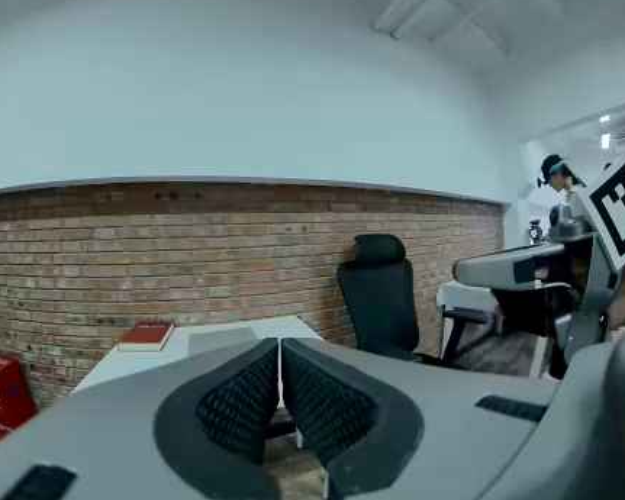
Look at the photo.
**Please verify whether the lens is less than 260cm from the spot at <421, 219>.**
yes

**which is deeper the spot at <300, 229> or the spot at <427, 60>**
the spot at <427, 60>

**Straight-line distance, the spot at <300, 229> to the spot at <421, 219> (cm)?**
~91.2cm

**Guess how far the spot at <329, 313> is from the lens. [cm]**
~117.0cm

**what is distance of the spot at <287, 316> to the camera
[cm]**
~105.8cm

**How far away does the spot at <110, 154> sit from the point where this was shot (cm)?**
~60.3cm

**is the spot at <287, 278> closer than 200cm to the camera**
yes

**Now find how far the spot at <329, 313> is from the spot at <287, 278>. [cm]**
~30.9cm

